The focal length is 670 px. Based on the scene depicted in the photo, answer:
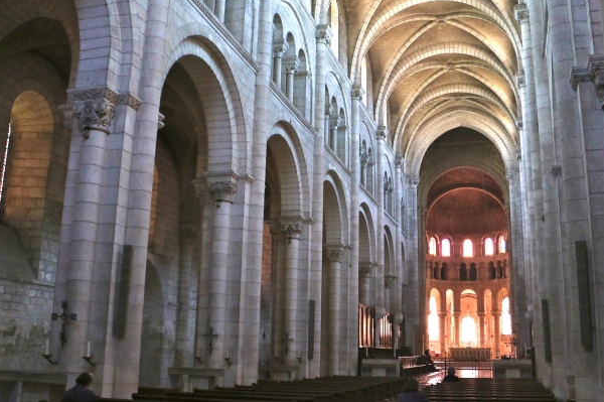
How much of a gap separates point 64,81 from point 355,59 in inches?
616

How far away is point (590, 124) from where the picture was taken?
11.3 m

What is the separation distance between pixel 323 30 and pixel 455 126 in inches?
997

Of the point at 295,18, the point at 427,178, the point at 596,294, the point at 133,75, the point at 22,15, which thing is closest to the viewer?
the point at 596,294

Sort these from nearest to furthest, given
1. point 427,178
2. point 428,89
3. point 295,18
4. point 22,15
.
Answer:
1. point 22,15
2. point 295,18
3. point 428,89
4. point 427,178

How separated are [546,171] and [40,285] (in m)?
13.9

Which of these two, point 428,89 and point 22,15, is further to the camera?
point 428,89

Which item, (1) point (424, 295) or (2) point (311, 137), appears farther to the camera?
(1) point (424, 295)

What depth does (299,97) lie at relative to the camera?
2404 centimetres

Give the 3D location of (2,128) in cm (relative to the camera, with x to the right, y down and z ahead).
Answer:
(-774, -188, 1748)

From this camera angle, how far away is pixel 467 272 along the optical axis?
62.3 m

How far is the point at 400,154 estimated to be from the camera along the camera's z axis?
4527 centimetres

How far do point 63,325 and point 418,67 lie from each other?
32.3m

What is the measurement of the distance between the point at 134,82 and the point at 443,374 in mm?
30326

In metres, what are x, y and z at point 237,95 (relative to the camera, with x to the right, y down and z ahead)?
(-1.72, -2.80, 17.79)

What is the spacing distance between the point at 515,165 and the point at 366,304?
18.2 m

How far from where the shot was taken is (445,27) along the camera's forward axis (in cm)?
3650

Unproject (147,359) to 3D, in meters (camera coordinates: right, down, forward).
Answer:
(-5.56, 5.68, 24.47)

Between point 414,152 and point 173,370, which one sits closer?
point 173,370

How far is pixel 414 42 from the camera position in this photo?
123ft

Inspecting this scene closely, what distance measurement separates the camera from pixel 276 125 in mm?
21365

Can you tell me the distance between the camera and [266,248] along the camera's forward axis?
3278 centimetres

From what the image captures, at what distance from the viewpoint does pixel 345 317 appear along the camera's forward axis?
28.7 meters
